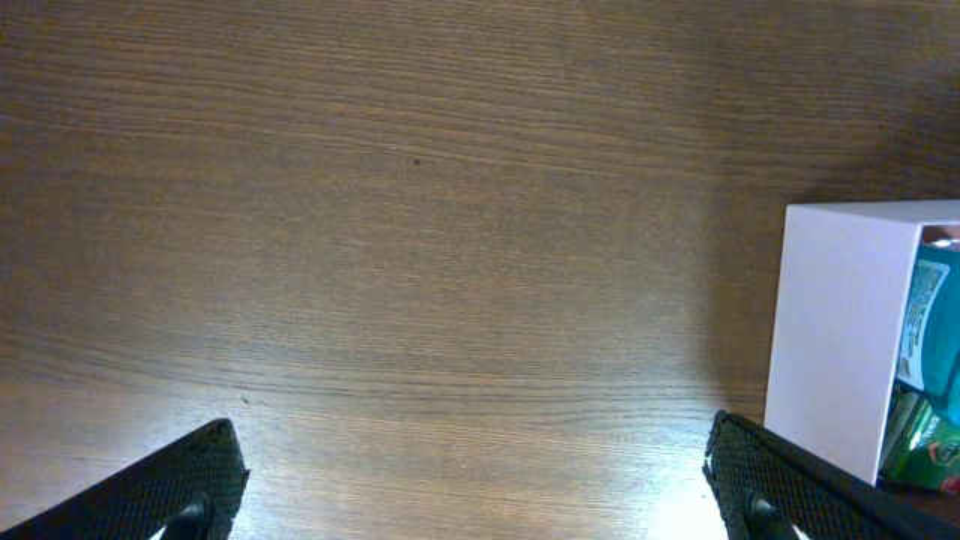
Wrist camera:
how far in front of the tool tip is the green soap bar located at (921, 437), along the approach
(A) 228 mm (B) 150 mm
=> (B) 150 mm
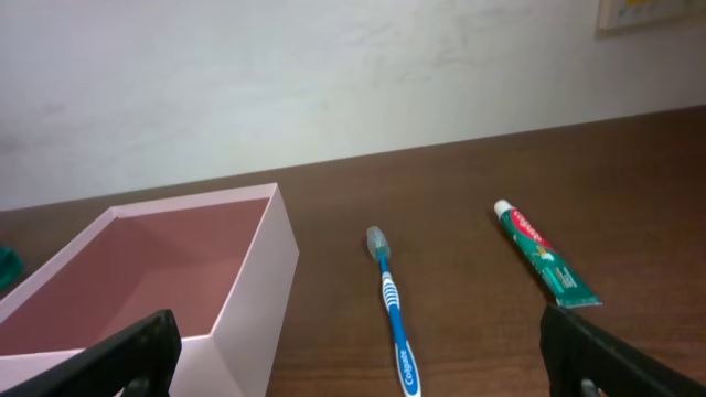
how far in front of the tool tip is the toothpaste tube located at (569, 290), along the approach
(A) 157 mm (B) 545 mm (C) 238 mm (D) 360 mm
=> (A) 157 mm
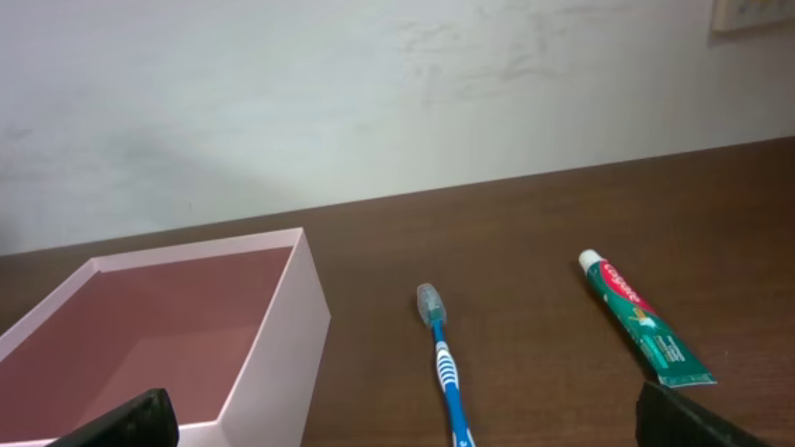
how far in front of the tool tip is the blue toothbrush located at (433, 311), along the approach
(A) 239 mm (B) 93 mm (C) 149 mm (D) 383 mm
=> (A) 239 mm
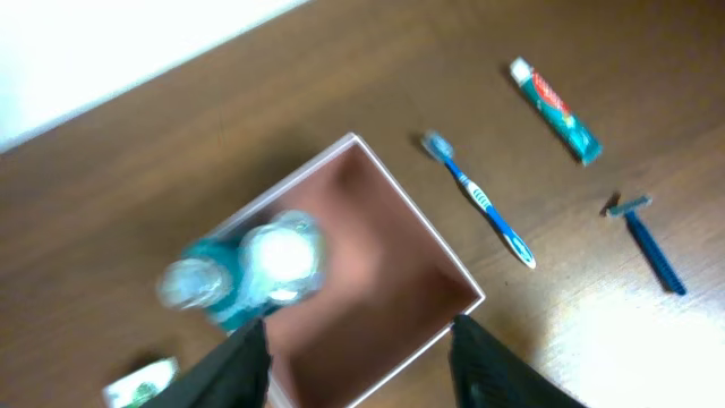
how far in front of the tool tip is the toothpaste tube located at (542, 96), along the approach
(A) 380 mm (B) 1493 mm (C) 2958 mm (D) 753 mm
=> (A) 380 mm
